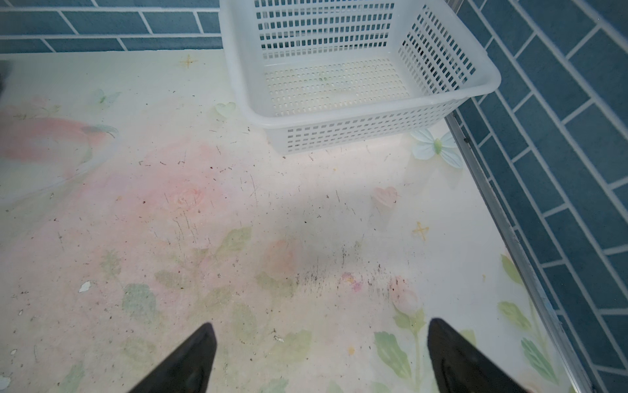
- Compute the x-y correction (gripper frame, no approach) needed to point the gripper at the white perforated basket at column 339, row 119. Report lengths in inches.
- right: 1.0 inches, up: 2.2 inches
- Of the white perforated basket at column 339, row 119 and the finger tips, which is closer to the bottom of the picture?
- the finger tips
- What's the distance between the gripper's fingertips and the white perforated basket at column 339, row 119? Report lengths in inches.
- 8.3 inches
